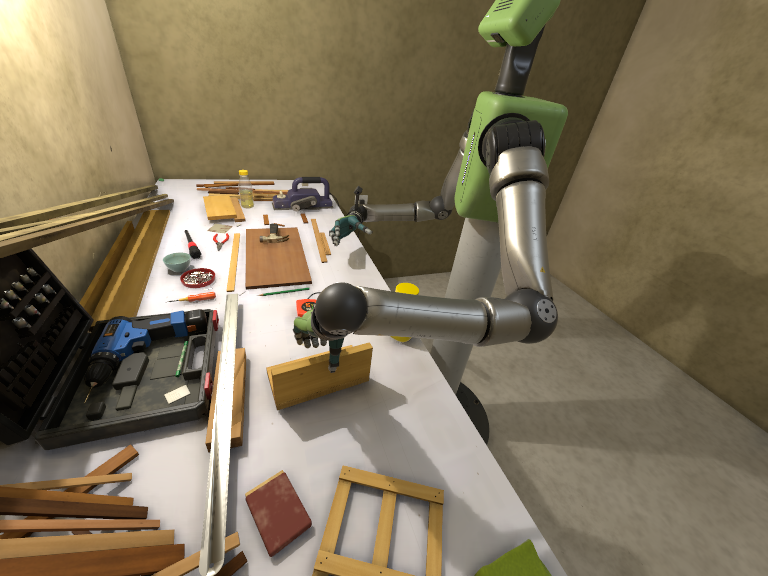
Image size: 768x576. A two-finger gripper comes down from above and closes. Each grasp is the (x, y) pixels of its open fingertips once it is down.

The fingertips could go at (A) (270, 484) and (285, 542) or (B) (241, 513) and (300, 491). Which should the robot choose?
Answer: B

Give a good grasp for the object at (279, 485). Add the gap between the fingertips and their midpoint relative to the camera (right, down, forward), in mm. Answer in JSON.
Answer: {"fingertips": [[248, 532], [303, 493]], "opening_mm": 90, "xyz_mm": [-167, 352, 515]}

